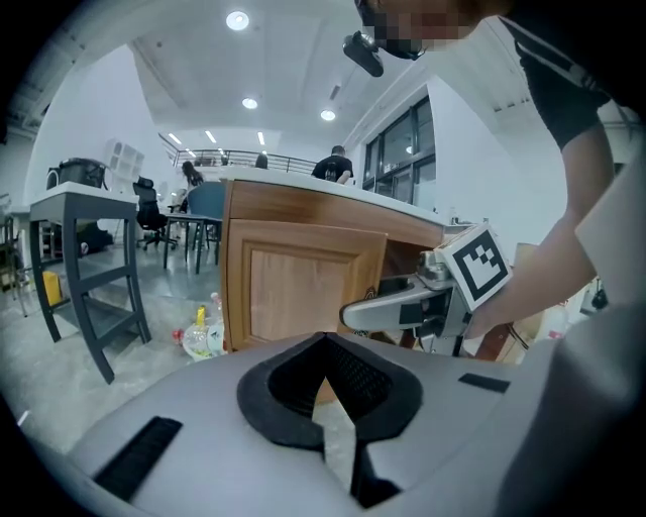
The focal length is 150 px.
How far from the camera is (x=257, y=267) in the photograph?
0.909 feet

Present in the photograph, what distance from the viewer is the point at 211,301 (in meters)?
0.613

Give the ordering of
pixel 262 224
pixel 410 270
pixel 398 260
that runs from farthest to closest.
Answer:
pixel 398 260 → pixel 410 270 → pixel 262 224

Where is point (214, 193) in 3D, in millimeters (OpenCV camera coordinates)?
(-1040, -608, 1208)

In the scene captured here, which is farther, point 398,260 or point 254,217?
point 398,260

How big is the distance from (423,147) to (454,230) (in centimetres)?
284.9

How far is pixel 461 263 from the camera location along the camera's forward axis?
0.117 m

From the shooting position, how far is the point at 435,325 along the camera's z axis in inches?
5.39

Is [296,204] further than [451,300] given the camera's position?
Yes

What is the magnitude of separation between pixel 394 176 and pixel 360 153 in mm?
2166

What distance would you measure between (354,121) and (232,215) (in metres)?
6.549

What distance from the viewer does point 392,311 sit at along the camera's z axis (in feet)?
0.477

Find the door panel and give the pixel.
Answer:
(303,293)

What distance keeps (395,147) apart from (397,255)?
512.4 centimetres

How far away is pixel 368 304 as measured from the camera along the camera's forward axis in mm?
156

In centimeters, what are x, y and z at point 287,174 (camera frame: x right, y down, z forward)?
(-7.0, -15.9, 26.6)

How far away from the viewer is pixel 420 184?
10.138ft

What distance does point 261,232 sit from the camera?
26.2 cm
